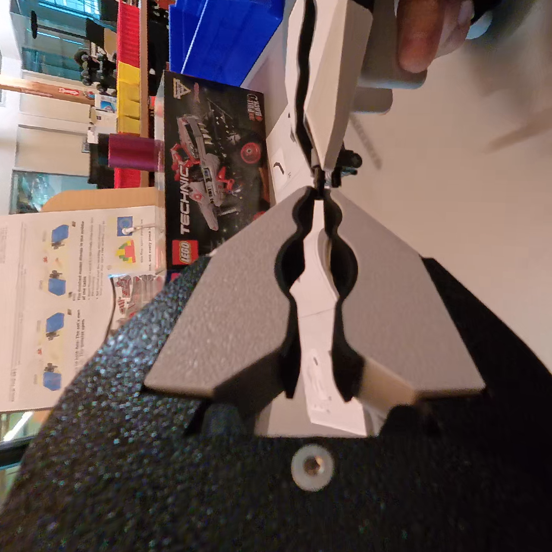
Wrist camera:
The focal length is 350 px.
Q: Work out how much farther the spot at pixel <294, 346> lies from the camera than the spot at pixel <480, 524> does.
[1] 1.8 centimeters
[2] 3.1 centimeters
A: 2
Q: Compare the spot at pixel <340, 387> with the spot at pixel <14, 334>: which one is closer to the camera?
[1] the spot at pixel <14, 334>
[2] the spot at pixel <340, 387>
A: 2
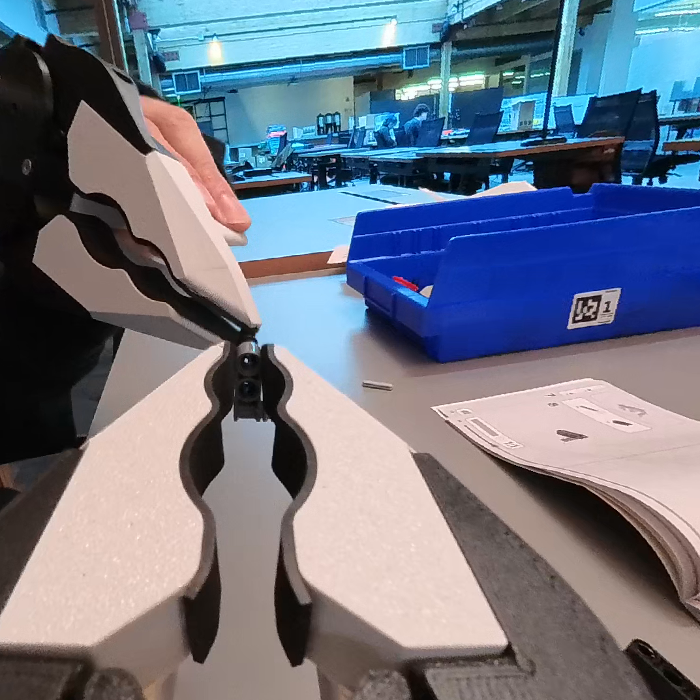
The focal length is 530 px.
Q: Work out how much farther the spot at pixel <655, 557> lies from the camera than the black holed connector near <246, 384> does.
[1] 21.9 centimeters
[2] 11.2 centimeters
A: 2
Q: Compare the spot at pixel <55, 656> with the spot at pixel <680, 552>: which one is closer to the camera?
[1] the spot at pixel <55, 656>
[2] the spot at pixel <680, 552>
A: 1
